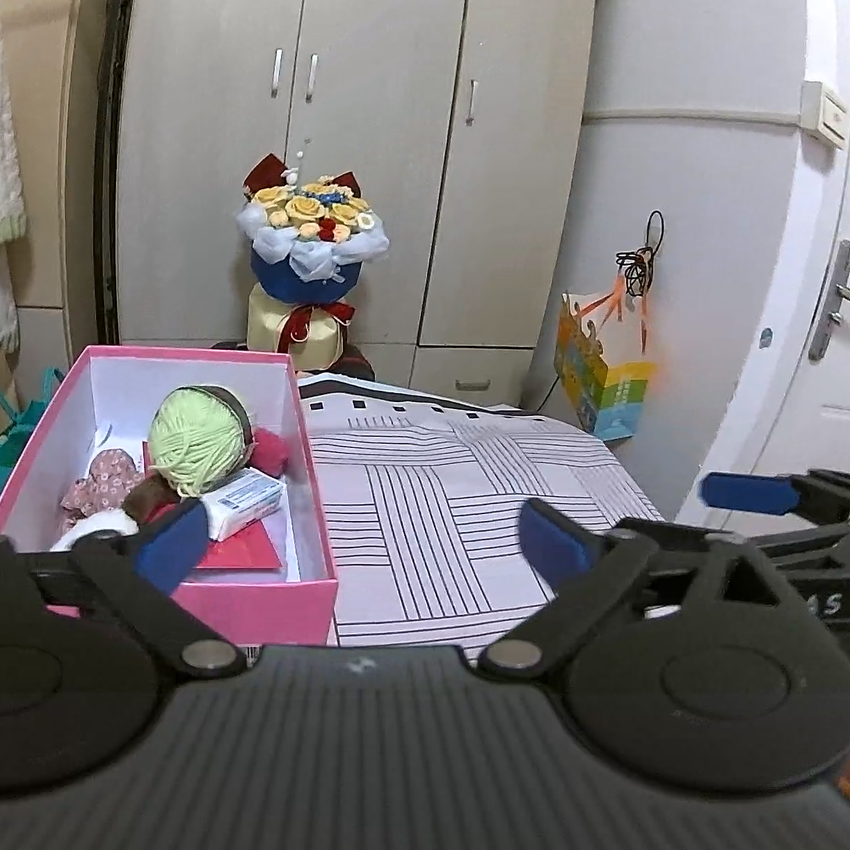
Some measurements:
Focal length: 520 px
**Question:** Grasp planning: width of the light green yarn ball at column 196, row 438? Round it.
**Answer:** roughly 7 cm

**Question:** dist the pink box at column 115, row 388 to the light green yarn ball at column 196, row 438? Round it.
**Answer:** roughly 18 cm

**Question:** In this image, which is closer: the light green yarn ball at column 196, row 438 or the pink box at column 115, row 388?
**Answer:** the light green yarn ball

